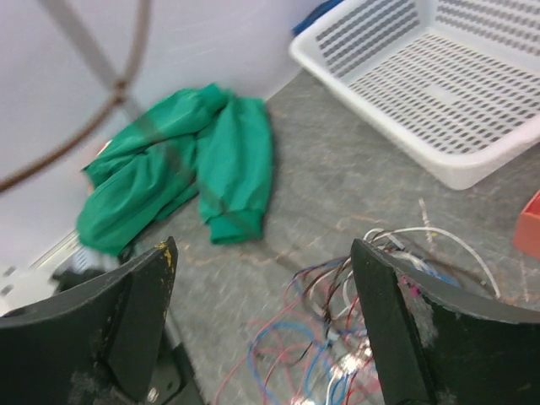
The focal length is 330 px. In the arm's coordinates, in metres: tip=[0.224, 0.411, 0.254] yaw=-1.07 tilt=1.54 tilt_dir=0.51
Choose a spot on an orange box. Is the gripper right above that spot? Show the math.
Orange box: pixel (527, 229)
Spot straight below the gripper: (362, 363)
Gap right in the picture ≈ 0.166 m
Gap up in the picture ≈ 0.081 m
Picture right, in the arm's axes = (cos(yaw), sin(yaw)) = (cos(-1.07), sin(-1.07)) = (0.480, -0.877)
Picture up, in the arm's axes = (-sin(yaw), cos(yaw)) = (0.877, 0.480)
Move = gap right × picture right + gap up × picture up = 0.166 × (0.480, -0.877) + 0.081 × (0.877, 0.480) = (0.151, -0.107) m
Goal = tip + move = (0.224, 0.411) + (0.151, -0.107) = (0.375, 0.304) m
Length of the move = √(0.151² + (-0.107)²) = 0.185 m
Lined up (within 0.02 m)? 0.185 ≥ 0.02, so no
